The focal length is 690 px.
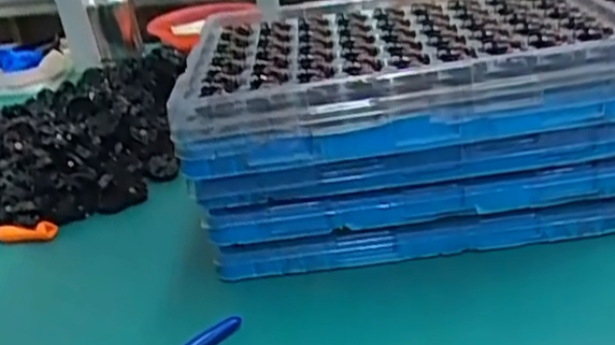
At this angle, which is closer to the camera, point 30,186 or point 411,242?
point 411,242

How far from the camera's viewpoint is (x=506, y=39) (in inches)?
22.25

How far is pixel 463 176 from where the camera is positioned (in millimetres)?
535

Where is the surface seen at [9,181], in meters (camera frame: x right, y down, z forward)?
(-0.301, 0.010, 0.742)

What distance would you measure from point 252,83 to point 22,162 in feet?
1.127

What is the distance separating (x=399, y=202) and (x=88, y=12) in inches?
34.73

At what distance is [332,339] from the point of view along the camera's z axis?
0.650m

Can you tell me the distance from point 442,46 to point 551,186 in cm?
14.7

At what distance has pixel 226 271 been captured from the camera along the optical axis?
584 mm

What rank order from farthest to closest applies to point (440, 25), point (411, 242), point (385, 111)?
point (440, 25) > point (411, 242) > point (385, 111)

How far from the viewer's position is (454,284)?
0.597m

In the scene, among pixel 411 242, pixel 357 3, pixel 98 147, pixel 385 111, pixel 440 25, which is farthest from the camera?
pixel 98 147

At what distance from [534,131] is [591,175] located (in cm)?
7.1

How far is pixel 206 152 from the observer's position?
0.518m

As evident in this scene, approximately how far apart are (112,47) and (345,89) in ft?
2.925

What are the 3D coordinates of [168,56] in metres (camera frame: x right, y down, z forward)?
(-0.202, -0.170, 1.063)

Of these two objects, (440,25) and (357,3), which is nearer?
(440,25)

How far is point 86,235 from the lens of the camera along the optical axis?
722 millimetres

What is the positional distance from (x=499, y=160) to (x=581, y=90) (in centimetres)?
7.9

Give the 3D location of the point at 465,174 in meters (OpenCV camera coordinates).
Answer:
(0.124, 0.001, 0.534)

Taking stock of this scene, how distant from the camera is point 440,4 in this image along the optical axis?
2.215ft

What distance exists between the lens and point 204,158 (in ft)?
1.702
